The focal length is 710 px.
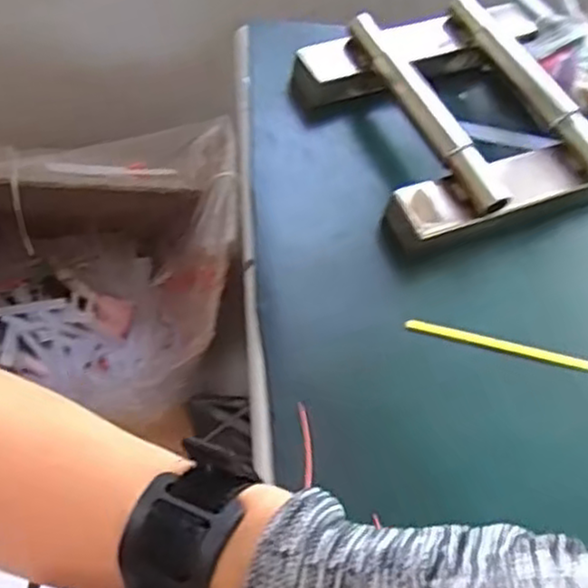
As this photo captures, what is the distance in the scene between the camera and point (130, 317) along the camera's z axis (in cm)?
98.1

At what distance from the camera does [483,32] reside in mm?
525

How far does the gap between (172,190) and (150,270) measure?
20.1 centimetres

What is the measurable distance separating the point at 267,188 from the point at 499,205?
146mm

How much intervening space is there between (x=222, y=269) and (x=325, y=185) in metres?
0.319

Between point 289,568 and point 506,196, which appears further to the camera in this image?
point 506,196

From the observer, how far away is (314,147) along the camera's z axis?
497 millimetres

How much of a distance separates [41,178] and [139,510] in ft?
2.272

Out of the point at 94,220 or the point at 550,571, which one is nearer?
the point at 550,571

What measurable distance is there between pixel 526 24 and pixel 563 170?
0.151 meters

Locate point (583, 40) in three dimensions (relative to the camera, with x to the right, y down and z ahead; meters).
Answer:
(0.218, -0.193, 0.542)

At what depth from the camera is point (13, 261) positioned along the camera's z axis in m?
1.019

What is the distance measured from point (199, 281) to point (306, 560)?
1.939 ft

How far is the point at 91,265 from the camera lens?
1.029 metres

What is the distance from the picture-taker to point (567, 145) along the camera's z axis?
19.27 inches

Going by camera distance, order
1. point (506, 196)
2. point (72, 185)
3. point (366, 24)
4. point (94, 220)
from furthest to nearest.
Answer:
point (94, 220), point (72, 185), point (366, 24), point (506, 196)

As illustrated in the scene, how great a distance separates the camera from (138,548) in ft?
0.773

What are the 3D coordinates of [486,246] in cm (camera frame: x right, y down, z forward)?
(12.5, -3.2, 47.7)

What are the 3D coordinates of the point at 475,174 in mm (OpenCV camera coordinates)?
(112, -75, 447)

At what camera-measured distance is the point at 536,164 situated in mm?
487

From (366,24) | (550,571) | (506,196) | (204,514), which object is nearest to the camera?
(550,571)

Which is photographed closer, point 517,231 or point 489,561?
point 489,561

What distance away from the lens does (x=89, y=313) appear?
0.939 m
